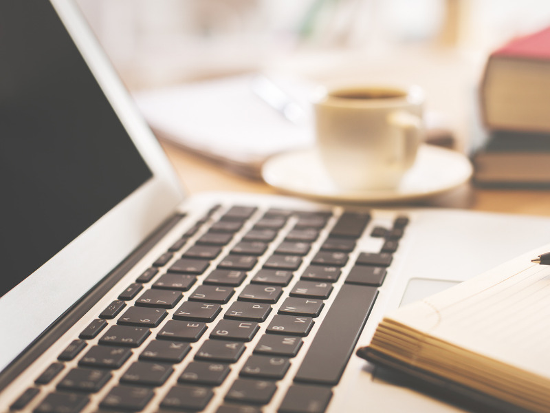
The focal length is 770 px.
Q: Width of the white ceramic cup at pixel column 368, row 133 please. Measure in m. Number only.
A: 0.074
Q: Compute the depth of the keyboard key at pixel column 337, row 336 in camera coordinates. Measure in m. Number only.
A: 0.336
Q: Work out how far the white saucer at pixel column 411, row 186 is from the camera's viewpoint. Measure in m. Number only.
A: 0.511
Q: What's the distance from my viewpoint to the white ceramic cup at pixel column 368, row 133? Measure in m. Number only.
A: 0.482
